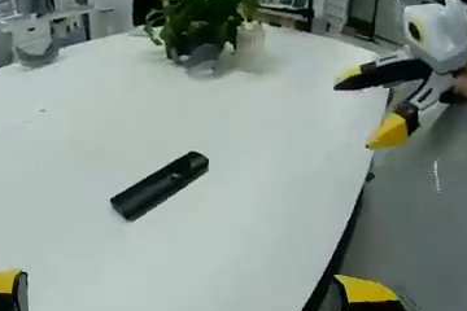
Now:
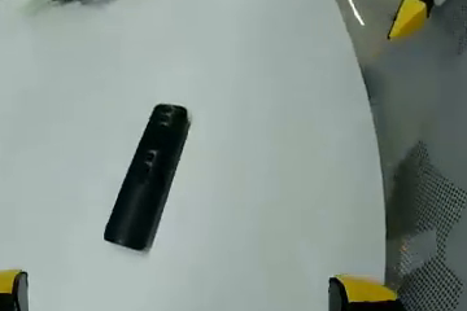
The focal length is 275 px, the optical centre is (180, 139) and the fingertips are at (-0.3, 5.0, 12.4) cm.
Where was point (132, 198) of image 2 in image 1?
[140, 191]
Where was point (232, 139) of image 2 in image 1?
[229, 191]
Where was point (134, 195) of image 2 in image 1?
[143, 189]
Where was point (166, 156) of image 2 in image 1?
[180, 180]
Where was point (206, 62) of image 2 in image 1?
[244, 142]
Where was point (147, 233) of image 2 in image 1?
[136, 213]
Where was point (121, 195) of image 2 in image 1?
[135, 185]
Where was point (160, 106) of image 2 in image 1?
[193, 152]
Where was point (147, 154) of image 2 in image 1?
[170, 175]
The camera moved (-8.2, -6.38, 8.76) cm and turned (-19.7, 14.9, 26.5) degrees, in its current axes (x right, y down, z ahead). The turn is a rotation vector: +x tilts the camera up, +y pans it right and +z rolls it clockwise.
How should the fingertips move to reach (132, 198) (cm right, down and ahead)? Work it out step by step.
Match in image 1: (140, 191)
Lens distortion: small
Without the rotation = (140, 191) rotated by (19.7, -14.9, -26.5) degrees = (73, 129)
Parallax in y = 129 - 198 = -69 px
Pixels from centre = 129 - 139 = -10 px
Depth = (focal length · move down - pixels from centre · move ahead) / parallax = (275 · (-6.38) - (-10) · 8.76) / (-69) = (-1754.5 - (-87.6)) / (-69) = -1666.9 / (-69) = 24.2 cm
Right of the camera ≈ -4.3 cm
Down from the camera ≈ 5.3 cm
Offset = (right, down, depth) - fingertips = (-4.3, 5.3, 24.2) - (-0.3, 5.0, 12.4) = (-4.0, 0.3, 11.8) cm
Between the fingers? no
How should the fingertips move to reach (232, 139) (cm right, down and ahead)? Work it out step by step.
Match in image 1: (229, 191)
Lens distortion: small
Without the rotation = (229, 191) rotated by (19.7, -14.9, -26.5) degrees = (155, 88)
Parallax in x = 155 - 232 = -77 px
Pixels from centre = 155 - 180 = -25 px
Depth = (focal length · move right - pixels from centre · move ahead) / parallax = (275 · (-8.2) - (-25) · 8.76) / (-77) = (-2255 - (-219)) / (-77) = -2036 / (-77) = 26.4 cm
Right of the camera = (x - centre x) · depth / focal length = (232 - 180) · 26.4 / 275 = 5.0 cm
Down from the camera = (y - centre y) · depth / focal length = (139 - 139) · 26.4 / 275 = 0.0 cm
Offset = (right, down, depth) - fingertips = (5.0, 0.0, 26.4) - (-0.3, 5.0, 12.4) = (5.3, -5.0, 14.0) cm
Between the fingers? no
